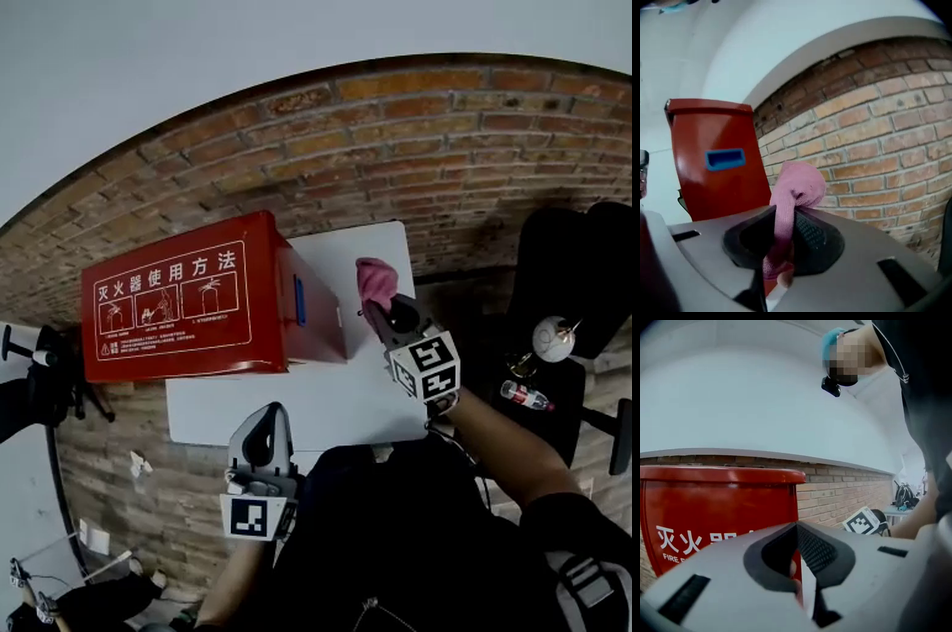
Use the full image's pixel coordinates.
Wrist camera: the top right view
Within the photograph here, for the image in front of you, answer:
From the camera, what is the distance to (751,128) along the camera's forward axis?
21.5 centimetres

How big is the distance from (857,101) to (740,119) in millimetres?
356

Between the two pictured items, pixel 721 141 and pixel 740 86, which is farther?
pixel 740 86

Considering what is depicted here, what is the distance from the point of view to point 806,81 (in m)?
0.325

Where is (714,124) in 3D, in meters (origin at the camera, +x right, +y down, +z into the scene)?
(-0.157, -0.063, 0.135)

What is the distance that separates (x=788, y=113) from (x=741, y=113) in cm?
24.2

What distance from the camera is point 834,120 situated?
31.0cm

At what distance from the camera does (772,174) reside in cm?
50.7

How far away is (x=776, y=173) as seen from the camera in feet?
1.607

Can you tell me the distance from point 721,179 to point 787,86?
447 millimetres

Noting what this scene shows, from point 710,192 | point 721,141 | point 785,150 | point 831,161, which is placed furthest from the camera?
point 785,150

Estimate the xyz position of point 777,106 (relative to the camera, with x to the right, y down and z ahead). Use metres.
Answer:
(-0.085, -0.245, 0.417)

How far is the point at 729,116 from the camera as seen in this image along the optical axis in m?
0.167

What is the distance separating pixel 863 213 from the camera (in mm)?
285

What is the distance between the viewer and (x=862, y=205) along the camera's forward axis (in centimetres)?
28.9

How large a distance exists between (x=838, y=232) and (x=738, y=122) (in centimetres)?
24.9

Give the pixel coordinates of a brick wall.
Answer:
(885, 140)

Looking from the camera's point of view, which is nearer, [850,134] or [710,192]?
[710,192]
